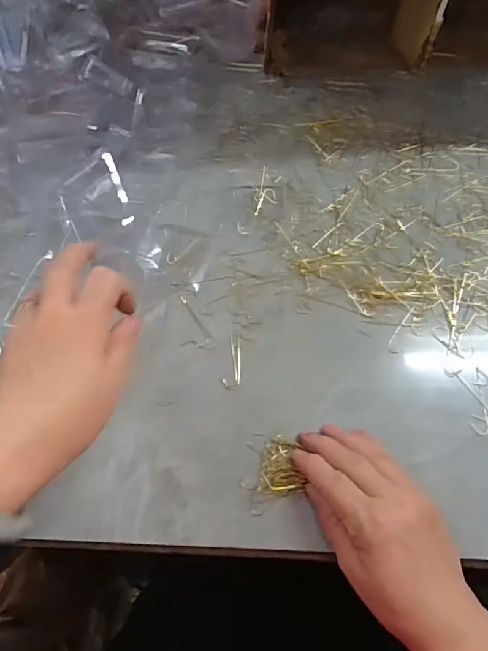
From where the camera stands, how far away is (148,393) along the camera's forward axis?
15.91 inches

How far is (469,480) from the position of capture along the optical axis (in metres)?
0.36

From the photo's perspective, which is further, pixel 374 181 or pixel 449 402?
pixel 374 181

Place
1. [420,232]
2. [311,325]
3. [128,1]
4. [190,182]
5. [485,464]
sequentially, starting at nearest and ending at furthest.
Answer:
[485,464]
[311,325]
[420,232]
[190,182]
[128,1]

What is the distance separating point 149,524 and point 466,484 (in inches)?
9.39

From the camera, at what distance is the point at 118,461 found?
37.6 cm

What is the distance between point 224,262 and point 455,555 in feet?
1.01

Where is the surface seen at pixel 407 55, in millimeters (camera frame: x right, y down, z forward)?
(199, -328, 578)

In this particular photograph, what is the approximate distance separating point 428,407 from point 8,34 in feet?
1.88

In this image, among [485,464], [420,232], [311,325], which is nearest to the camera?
[485,464]

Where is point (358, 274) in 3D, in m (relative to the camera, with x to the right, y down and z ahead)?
(0.107, -0.047, 0.445)

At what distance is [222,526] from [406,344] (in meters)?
0.21

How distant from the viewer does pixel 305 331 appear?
0.42 metres

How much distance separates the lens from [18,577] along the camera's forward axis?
646 mm

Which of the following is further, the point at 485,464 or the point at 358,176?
the point at 358,176

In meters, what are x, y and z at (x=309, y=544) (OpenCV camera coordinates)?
(0.046, 0.153, 0.333)

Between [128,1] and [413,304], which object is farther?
[128,1]

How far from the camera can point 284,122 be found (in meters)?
0.57

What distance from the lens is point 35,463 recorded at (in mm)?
252

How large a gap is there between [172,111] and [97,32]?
125mm

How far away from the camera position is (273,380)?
15.82 inches

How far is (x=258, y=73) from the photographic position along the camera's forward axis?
1.977ft

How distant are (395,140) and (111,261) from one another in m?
0.34
